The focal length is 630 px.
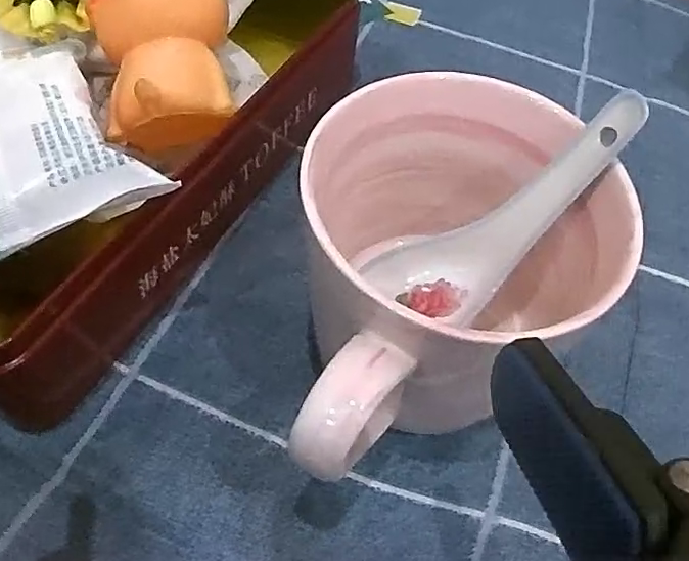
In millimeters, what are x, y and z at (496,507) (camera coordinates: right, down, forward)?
(50, 73, 189)

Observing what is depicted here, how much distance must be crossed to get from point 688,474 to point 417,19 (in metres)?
0.321

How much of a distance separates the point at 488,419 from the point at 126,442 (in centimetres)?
11.8

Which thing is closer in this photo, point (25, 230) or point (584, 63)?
point (25, 230)

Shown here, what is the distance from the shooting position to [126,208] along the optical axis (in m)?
0.177

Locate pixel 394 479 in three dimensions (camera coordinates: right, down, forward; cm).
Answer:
(1.7, 6.3, 19.2)

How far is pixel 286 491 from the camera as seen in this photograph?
18.7 cm

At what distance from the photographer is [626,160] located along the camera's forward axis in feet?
0.952

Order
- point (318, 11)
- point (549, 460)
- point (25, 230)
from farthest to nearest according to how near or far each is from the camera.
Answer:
1. point (318, 11)
2. point (25, 230)
3. point (549, 460)

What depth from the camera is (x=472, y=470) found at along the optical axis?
0.196 metres

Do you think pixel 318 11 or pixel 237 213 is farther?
pixel 318 11

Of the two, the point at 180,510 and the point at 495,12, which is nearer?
the point at 180,510

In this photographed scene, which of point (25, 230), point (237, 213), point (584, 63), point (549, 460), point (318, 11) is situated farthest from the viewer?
point (584, 63)

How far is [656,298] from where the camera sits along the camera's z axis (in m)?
0.242

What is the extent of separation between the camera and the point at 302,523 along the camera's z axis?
18.1cm

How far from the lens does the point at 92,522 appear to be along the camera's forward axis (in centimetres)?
17.2

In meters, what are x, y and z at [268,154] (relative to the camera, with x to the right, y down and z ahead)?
(-0.030, -0.050, 0.244)

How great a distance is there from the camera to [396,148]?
0.199 metres

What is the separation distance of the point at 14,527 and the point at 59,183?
0.356ft

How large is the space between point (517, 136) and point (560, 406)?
4.89 inches

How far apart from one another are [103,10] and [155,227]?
93mm

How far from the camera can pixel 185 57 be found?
0.203m

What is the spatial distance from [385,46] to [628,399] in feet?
0.723
